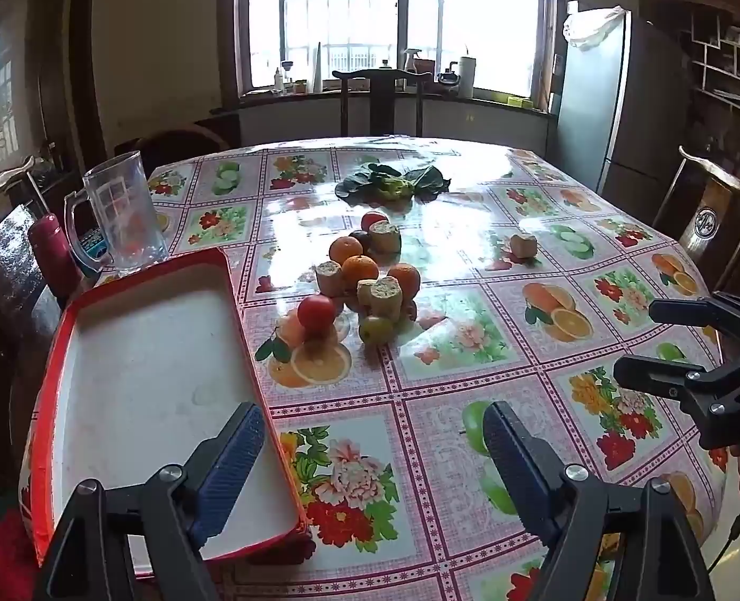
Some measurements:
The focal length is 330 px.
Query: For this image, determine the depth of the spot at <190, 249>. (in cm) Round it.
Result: 39 cm
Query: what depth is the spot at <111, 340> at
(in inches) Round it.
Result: 10 in
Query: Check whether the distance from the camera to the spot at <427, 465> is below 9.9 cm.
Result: nope
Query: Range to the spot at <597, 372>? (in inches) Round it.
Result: 9 in
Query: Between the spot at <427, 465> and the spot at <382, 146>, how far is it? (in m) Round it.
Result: 0.56 m
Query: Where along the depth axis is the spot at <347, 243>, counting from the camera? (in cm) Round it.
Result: 33 cm
